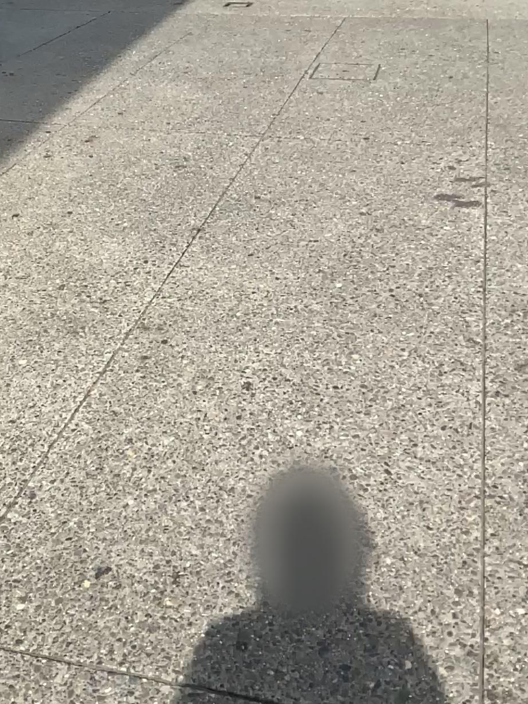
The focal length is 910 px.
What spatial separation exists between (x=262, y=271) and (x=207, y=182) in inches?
36.1

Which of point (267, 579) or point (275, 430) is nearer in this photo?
point (267, 579)

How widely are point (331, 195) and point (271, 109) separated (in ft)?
3.85

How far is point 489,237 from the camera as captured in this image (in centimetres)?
356

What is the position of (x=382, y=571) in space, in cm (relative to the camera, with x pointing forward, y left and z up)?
(207, -26, -48)

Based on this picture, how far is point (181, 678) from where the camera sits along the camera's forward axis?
1829 mm

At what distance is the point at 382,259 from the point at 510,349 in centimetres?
71

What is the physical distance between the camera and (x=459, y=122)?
467 centimetres

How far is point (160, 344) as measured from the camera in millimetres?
2904

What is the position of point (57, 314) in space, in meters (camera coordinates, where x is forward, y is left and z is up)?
(3.07, 0.70, 0.13)

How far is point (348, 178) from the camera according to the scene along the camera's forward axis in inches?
161

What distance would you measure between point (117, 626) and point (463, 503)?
0.88 m

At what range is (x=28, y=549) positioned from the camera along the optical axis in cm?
212

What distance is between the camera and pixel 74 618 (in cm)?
195

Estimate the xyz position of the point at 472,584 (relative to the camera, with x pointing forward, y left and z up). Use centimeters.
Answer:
(204, -45, -50)

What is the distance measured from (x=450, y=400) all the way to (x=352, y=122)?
97.0 inches

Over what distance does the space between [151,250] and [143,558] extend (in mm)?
1641

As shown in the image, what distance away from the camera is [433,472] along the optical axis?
236cm

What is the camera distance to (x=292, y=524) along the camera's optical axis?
2208mm
